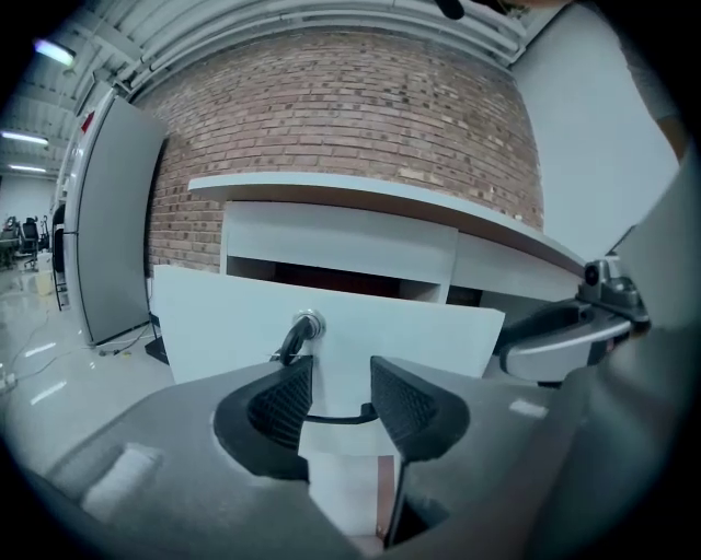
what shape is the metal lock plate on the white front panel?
Round
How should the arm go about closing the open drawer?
Push its front panel slowly and squarely toward the desk so it doesn't jam.
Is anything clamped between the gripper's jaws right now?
No, the jaws look open with nothing clamped between them.
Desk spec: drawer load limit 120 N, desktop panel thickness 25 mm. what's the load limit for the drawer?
120 N
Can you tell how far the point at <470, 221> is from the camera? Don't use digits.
sixteen centimetres
